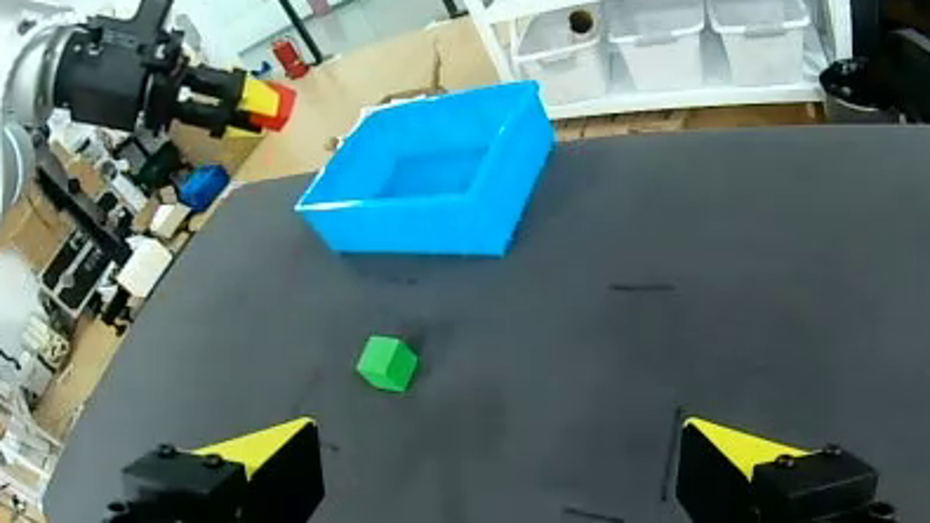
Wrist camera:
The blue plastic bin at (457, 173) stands 0.07 meters high.
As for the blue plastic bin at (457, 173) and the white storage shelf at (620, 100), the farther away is the white storage shelf.
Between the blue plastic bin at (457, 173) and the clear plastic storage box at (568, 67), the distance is 1.15 meters.
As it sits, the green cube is 0.03 meters tall.
